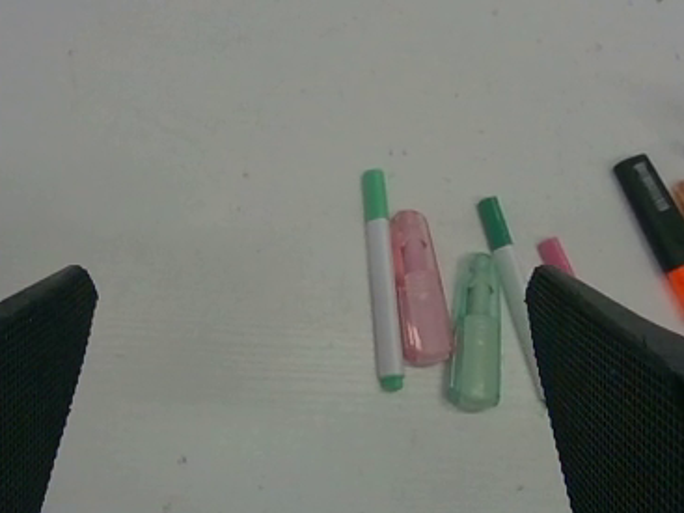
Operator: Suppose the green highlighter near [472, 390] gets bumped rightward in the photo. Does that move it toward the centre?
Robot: no
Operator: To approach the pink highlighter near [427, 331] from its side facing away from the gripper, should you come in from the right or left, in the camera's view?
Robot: right
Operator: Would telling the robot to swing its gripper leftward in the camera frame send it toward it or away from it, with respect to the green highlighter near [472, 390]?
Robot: away from it
